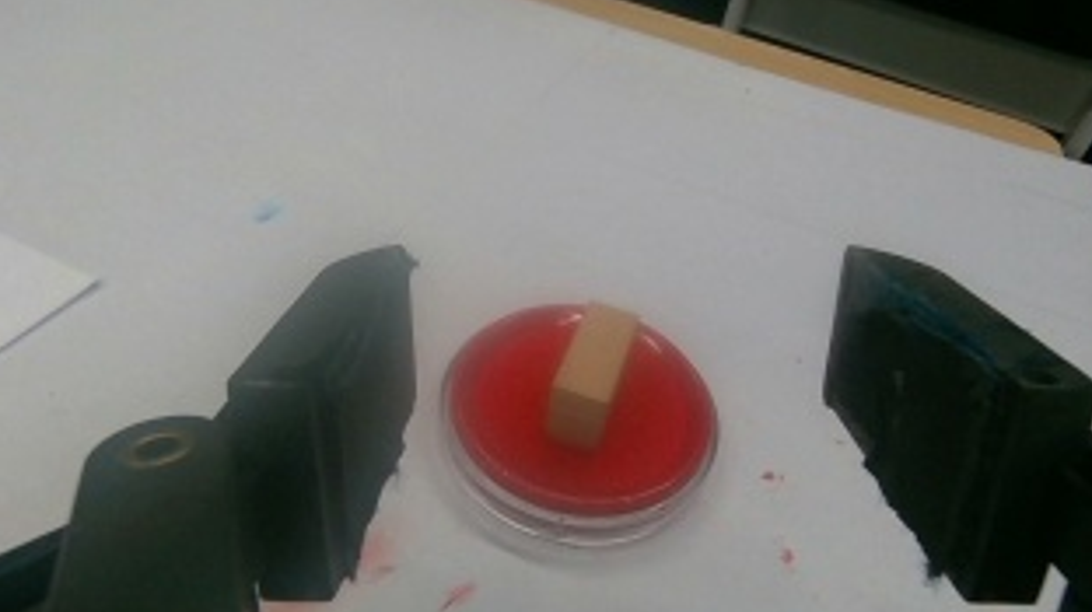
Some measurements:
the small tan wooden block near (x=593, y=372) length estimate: 3.9 centimeters.
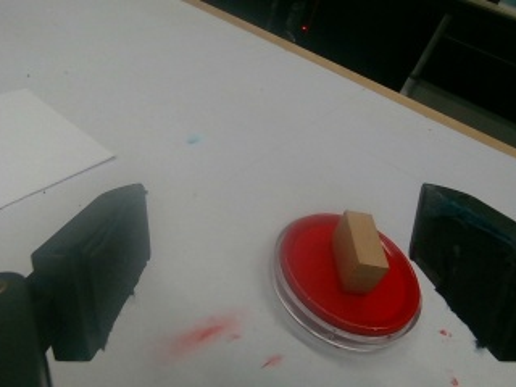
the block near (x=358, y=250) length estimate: 3.9 centimeters.
